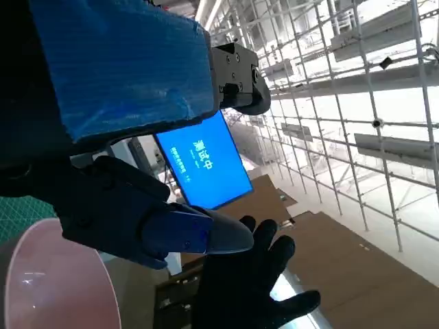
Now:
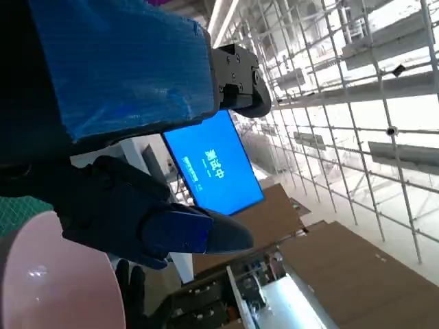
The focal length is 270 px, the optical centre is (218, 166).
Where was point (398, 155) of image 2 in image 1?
[383, 147]
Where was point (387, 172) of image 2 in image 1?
[371, 163]
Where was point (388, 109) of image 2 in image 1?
[374, 101]
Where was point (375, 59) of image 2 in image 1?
[363, 51]
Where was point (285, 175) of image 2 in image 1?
[272, 166]
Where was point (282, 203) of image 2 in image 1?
[270, 195]
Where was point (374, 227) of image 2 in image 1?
[358, 217]
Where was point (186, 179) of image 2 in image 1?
[174, 170]
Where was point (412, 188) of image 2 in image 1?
[395, 180]
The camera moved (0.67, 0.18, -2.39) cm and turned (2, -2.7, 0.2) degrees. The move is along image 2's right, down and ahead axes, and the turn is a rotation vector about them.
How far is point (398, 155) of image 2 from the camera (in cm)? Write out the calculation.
In image 1: (383, 147)
Lens distortion: small
Corrected for the turn = (383, 147) rotated by (-2, 2.7, -0.2) degrees = (401, 155)
Shift in x = 401 − 398 = 3 px, too small to triangulate
Depth by eye ≈ 308.8 cm
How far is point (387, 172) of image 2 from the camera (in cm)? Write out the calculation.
In image 1: (371, 163)
Lens distortion: small
Corrected for the turn = (371, 163) rotated by (-2, 2.7, -0.2) degrees = (388, 172)
Shift in x = 388 − 387 = 1 px, too small to triangulate
Depth by eye ≈ 342.4 cm
